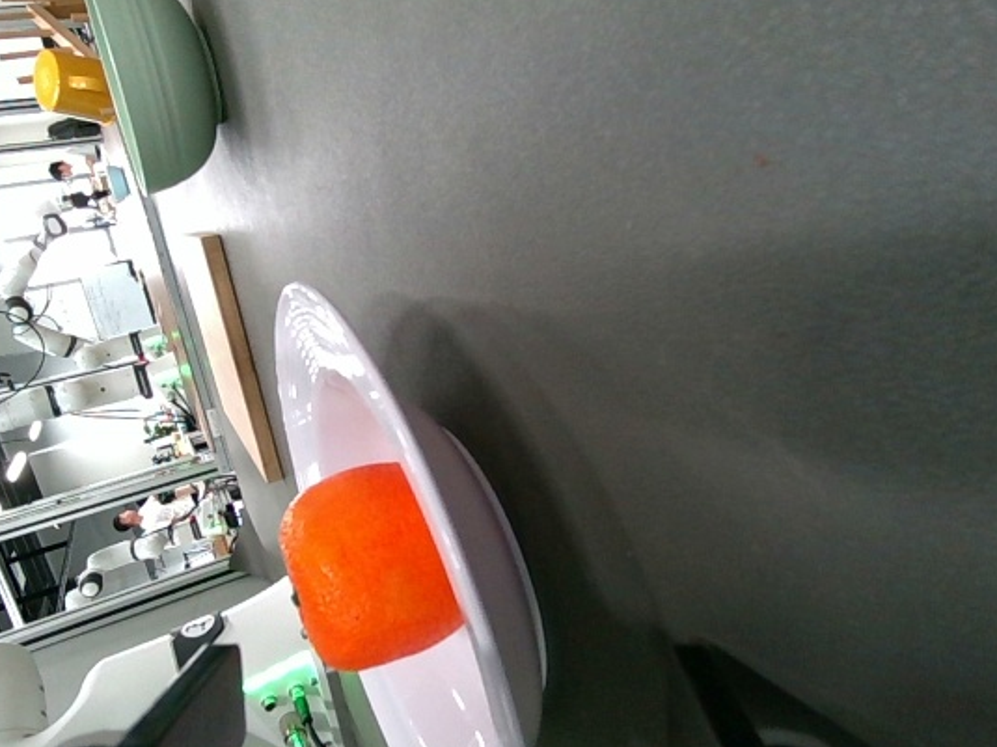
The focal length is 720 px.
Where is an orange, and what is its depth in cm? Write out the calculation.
Position in the image: (369, 567)
Edge pixels: (331, 479), (399, 659)
Span in the image = sqrt((399 - 331)**2 + (659 - 479)**2) = 192 px
Real span ~ 5.6 cm
Depth = focal length * real span / span in the image = 720 * 5.6 / 192 = 21.0 cm
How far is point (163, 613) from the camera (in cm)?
130.0
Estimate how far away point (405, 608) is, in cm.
20.2
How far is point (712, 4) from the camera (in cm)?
9.8
